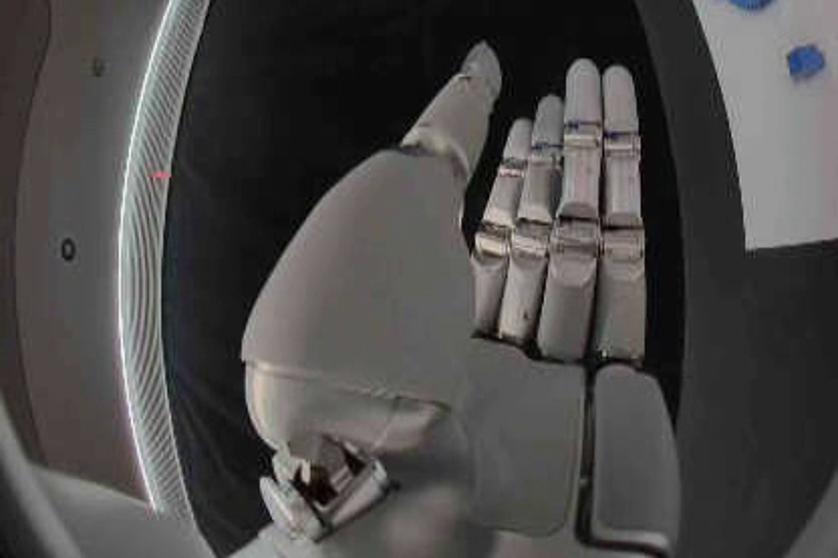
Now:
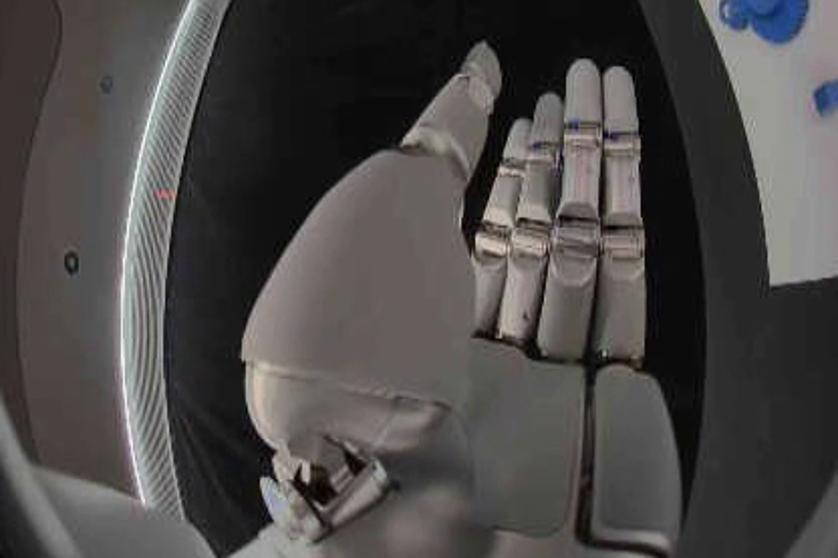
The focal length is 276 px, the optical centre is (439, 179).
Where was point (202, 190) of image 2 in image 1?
[196, 168]
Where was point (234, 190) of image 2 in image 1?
[228, 166]
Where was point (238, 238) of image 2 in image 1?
[233, 214]
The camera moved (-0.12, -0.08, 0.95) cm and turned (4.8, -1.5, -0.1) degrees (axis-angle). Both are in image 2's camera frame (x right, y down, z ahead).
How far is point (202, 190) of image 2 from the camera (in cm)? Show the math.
In image 1: (196, 168)
Lens distortion: too large to triangulate
Depth by eye ~ 81.1 cm
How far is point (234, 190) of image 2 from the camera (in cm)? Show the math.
In image 1: (228, 166)
Lens distortion: too large to triangulate
Depth by eye ~ 74.7 cm
